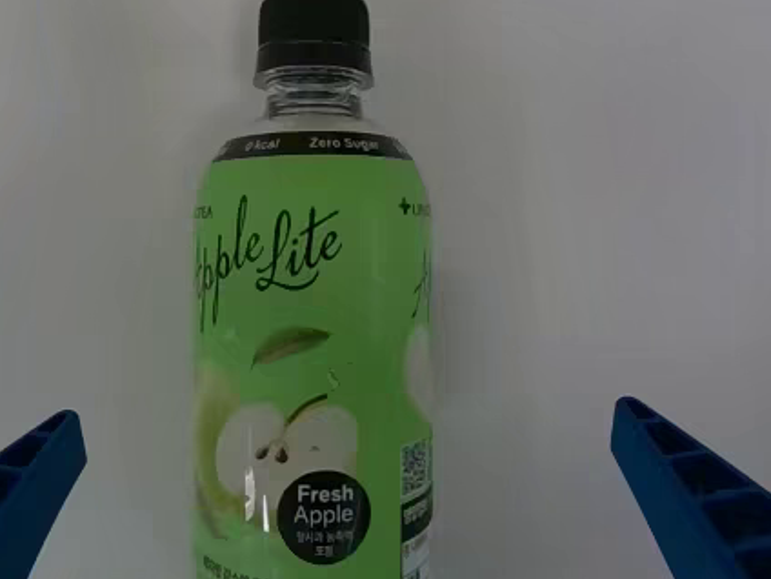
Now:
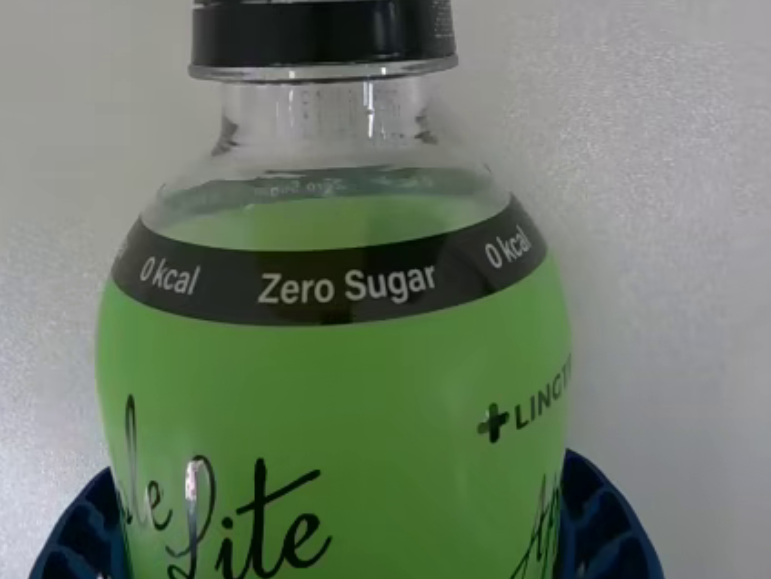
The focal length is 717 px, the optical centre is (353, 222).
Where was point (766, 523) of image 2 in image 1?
[550, 405]
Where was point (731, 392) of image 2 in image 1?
[522, 315]
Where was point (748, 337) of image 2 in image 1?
[528, 279]
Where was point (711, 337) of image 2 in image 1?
[508, 279]
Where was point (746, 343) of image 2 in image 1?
[527, 283]
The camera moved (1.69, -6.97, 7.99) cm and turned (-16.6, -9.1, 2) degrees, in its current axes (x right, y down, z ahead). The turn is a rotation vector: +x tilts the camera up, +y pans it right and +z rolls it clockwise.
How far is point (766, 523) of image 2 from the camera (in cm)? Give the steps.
Same point in image 1: (550, 405)
Lens distortion: small
With the camera's turn undone = (550, 405) rotated by (16.6, 9.1, -2) degrees = (675, 188)
Parallax in y = 188 − 523 = -335 px
Pixels from centre = 188 − 222 = -34 px
Depth = (focal length × move down − pixels from centre × move ahead) / parallax = (717 × (-6.97) − (-34) × 7.99) / (-335) = (-4997.49 − (-271.66)) / (-335) = -4725.83 / (-335) = 14.1 cm
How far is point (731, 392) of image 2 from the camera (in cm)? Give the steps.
Same point in image 1: (522, 315)
Lens distortion: small
With the camera's turn undone = (522, 315) rotated by (16.6, 9.1, -2) degrees = (650, 96)
Parallax in y = 96 − 392 = -296 px
Pixels from centre = 96 − 222 = -126 px
Depth = (focal length × move down − pixels from centre × move ahead) / parallax = (717 × (-6.97) − (-126) × 7.99) / (-296) = (-4997.49 − (-1006.74)) / (-296) = -3990.75 / (-296) = 13.5 cm
